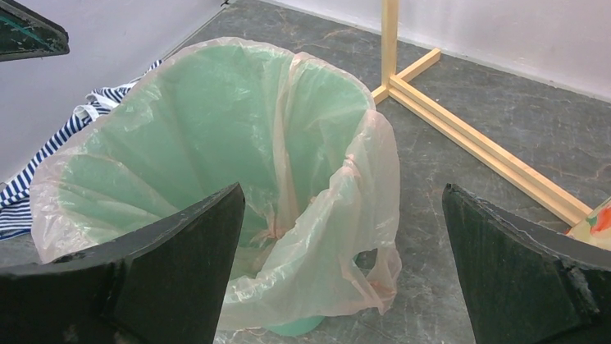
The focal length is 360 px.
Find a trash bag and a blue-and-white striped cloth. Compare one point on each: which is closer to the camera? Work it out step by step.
Trash bag: pixel (244, 113), depth ≈ 39.2 cm
Blue-and-white striped cloth: pixel (105, 97), depth ≈ 62.0 cm
Depths: 39.2 < 62.0
Closer: trash bag
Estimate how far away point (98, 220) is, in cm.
25.8
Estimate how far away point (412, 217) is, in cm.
50.8
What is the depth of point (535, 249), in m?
0.079
